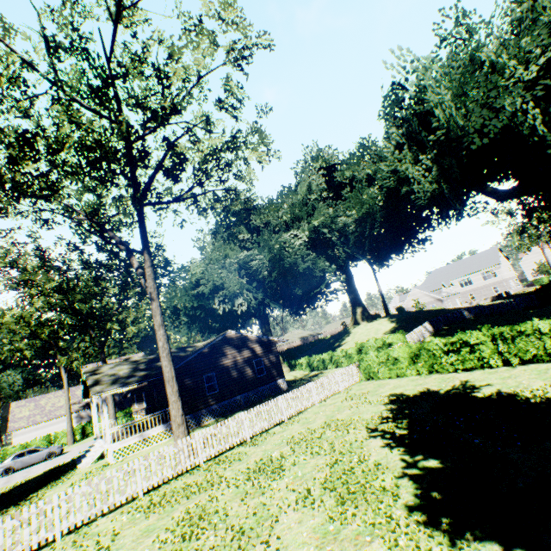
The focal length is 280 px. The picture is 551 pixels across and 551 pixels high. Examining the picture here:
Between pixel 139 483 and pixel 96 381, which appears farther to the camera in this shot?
pixel 96 381

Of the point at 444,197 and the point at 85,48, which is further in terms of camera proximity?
the point at 444,197

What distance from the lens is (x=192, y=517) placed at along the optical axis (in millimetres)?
8000

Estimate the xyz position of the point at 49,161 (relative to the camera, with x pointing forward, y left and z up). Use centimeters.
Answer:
(1358, 1114, 562)

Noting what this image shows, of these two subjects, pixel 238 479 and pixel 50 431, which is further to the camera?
pixel 50 431

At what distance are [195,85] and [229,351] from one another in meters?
19.9

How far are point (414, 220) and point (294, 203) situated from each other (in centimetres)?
1437

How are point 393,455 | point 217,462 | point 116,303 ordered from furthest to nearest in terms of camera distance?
point 116,303 → point 217,462 → point 393,455

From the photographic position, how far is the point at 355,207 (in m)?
35.1

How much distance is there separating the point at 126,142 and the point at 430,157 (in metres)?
22.0

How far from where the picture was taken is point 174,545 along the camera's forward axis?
7.00 metres

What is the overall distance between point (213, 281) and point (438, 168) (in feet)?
80.4

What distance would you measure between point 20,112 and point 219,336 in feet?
61.1

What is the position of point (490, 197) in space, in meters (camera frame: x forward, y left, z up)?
(24.86, -19.38, 7.03)

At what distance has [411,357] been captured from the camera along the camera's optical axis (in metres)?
17.2

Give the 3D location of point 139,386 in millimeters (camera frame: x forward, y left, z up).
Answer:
(32094, 15796, -12988)

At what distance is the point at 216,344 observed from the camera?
24547 mm

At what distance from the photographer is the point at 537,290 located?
34.1 meters

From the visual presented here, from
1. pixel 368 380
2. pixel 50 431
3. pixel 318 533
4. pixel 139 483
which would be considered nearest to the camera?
pixel 318 533

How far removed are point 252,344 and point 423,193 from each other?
20.8 meters

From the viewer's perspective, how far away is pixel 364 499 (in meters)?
6.48

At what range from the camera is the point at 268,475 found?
9.27 meters

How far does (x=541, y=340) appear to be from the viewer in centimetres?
1239
